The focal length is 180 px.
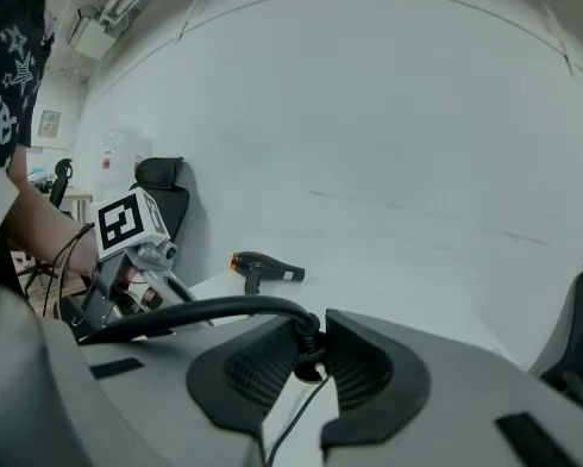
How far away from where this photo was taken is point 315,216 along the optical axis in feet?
2.038

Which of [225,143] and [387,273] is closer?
[387,273]

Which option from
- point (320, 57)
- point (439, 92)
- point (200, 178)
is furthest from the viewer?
point (200, 178)

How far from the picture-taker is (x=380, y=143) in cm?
50.0

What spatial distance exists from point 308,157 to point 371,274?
467mm

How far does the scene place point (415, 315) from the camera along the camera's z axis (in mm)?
444

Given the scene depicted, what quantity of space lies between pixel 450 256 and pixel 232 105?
1058 mm

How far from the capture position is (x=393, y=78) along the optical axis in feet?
1.433

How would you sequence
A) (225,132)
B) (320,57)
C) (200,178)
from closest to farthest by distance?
(320,57), (225,132), (200,178)

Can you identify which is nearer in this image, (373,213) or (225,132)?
(373,213)

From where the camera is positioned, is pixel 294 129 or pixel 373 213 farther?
pixel 294 129

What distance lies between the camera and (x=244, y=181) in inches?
28.04

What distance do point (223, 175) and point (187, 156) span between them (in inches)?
11.11

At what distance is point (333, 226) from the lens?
1.980 feet

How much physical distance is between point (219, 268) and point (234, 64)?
38.64 inches

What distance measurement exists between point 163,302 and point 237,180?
63.0cm

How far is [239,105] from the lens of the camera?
67.5 centimetres

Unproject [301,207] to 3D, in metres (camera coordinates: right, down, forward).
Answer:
(0.035, -0.092, 0.637)

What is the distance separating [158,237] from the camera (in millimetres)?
209

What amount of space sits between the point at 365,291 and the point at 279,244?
36.2cm

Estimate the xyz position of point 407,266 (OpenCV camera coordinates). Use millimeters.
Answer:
(388, 116, 526)

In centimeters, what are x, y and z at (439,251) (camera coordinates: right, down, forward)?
(48.8, 6.8, 47.7)

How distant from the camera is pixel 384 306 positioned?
49.0cm
